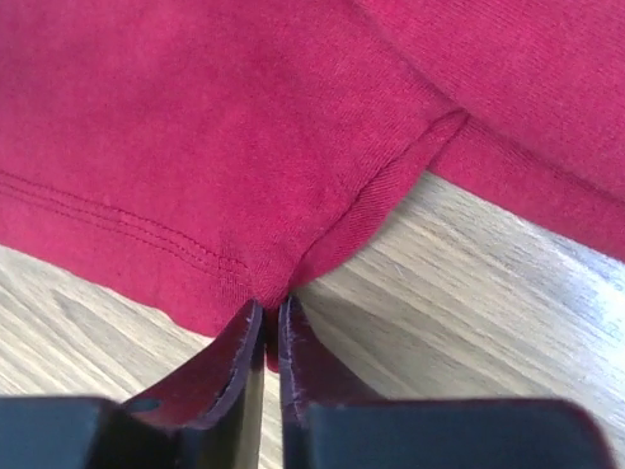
Seen from the camera, point (75, 292) lies at a depth of 0.184 m.
Point (479, 186) and point (122, 244) differ in depth, and the closer of them is point (479, 186).
The real-world distance between point (75, 292) and point (479, 186) is approximately 0.148 m.
The nearer to the camera, of point (559, 116) and point (99, 309), is point (559, 116).
Point (13, 211) appears at a camera distance of 0.178 m.
Point (365, 366) has a depth from the camera of 0.146 m.
